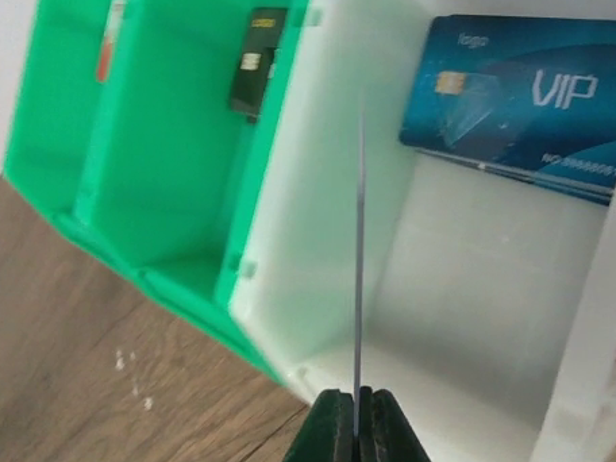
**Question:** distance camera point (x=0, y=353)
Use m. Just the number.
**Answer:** 0.525

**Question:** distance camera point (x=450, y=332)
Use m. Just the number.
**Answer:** 0.215

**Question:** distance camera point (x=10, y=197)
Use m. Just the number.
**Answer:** 0.544

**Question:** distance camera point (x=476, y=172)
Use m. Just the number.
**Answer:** 0.213

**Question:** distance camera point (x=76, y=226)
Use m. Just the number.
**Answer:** 0.351

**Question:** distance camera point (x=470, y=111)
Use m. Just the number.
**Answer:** 0.195

